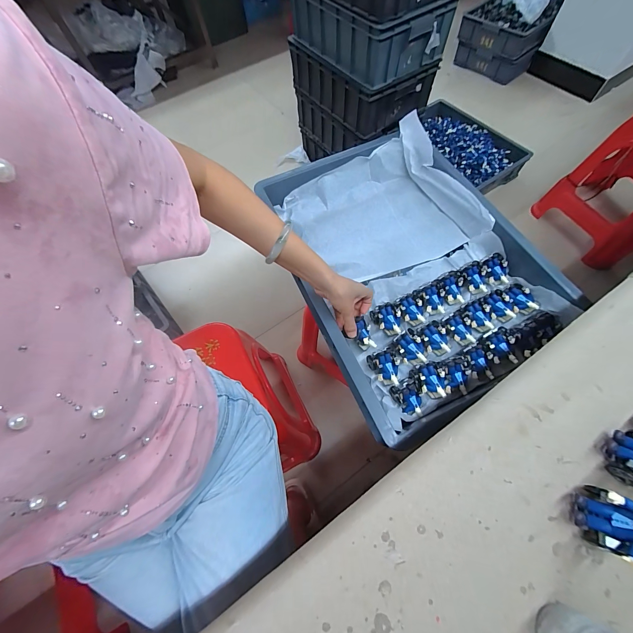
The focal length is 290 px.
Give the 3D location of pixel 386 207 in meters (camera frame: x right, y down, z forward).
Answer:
(0.170, -0.265, 0.696)

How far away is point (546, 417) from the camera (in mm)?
310

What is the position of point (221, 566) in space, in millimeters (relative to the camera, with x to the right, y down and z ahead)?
(-119, 315, 362)

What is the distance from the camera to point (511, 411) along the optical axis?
1.029ft

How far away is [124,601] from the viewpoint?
38.9 centimetres

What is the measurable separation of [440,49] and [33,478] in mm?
1534

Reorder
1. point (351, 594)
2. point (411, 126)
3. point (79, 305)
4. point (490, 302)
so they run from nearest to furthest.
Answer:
point (79, 305) < point (351, 594) < point (490, 302) < point (411, 126)

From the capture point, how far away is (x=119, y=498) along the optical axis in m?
0.266

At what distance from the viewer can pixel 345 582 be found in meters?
0.258

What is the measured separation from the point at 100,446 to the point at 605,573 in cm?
43.0

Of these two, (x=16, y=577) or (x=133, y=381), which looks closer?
(x=133, y=381)

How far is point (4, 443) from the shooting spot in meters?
0.142

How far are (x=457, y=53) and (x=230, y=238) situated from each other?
2.161 metres

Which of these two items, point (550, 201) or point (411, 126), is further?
point (550, 201)

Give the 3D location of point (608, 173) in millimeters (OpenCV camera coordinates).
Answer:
(1326, -650, 1306)

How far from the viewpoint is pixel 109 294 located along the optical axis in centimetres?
17.5

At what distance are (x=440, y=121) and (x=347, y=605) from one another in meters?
1.948

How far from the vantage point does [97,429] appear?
18.0cm

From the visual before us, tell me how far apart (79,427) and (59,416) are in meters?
0.015

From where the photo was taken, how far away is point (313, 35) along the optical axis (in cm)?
112.1

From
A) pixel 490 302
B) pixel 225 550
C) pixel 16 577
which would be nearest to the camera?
pixel 225 550

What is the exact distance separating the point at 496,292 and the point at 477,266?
0.064 m

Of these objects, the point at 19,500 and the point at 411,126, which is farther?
the point at 411,126
